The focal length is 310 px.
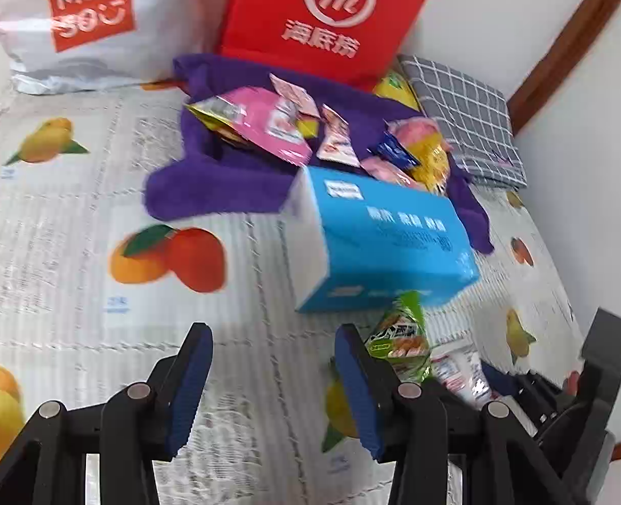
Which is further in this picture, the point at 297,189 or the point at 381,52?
the point at 381,52

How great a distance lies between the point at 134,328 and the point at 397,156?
29.5 centimetres

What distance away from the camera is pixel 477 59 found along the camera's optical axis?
488mm

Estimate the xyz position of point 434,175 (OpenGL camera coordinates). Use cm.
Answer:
(14.4, 8.6, -33.4)

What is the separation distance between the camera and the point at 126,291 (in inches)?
6.79

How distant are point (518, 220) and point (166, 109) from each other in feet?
1.889

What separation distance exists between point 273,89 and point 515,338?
418 millimetres

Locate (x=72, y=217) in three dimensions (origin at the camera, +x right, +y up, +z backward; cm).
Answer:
(-17.2, 2.6, -17.9)

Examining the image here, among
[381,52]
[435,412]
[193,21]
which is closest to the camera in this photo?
[435,412]

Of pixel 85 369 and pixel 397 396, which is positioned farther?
pixel 85 369

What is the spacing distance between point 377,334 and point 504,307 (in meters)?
0.231

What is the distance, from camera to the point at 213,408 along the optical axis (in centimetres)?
16.0

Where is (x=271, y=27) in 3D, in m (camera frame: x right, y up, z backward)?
(-0.037, 0.260, -0.292)

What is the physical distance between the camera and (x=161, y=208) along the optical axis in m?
0.202

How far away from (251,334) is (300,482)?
0.335 ft

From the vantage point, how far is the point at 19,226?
155 mm

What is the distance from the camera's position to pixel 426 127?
0.363 m

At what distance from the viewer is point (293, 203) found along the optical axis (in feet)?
0.751

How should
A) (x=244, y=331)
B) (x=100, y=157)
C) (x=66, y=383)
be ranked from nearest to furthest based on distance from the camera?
(x=66, y=383), (x=244, y=331), (x=100, y=157)

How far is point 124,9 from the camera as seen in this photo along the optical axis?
7.40 inches

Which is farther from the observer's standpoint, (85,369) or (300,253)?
(300,253)

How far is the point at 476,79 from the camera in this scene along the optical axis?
0.534m

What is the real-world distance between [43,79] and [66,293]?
10.44 inches
